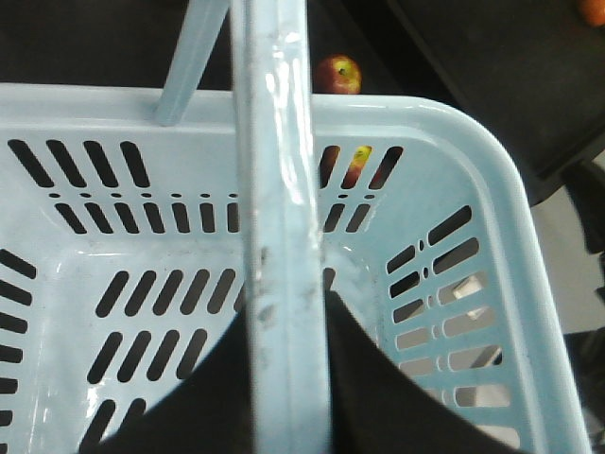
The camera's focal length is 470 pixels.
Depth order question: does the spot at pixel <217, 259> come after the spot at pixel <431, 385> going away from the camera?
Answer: Yes
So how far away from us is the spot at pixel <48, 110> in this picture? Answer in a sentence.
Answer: The camera sees the spot at pixel <48, 110> at a depth of 0.200 meters.
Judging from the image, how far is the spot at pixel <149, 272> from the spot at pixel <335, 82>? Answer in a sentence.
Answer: The vector from the spot at pixel <149, 272> to the spot at pixel <335, 82> has a length of 0.394 meters.
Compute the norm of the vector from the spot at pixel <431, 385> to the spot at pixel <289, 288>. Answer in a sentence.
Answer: The Euclidean distance from the spot at pixel <431, 385> to the spot at pixel <289, 288> measures 0.201 meters.
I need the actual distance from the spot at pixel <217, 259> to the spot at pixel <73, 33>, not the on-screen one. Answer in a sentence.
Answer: The distance from the spot at pixel <217, 259> to the spot at pixel <73, 33> is 0.409 meters.
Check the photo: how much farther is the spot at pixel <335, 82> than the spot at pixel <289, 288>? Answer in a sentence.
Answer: The range offset of the spot at pixel <335, 82> beyond the spot at pixel <289, 288> is 0.531 meters.
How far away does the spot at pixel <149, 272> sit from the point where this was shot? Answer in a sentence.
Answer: The z-distance from the camera to the spot at pixel <149, 272> is 0.315 meters.
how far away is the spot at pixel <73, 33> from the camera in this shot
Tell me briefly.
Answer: The depth of the spot at pixel <73, 33> is 0.571 meters.
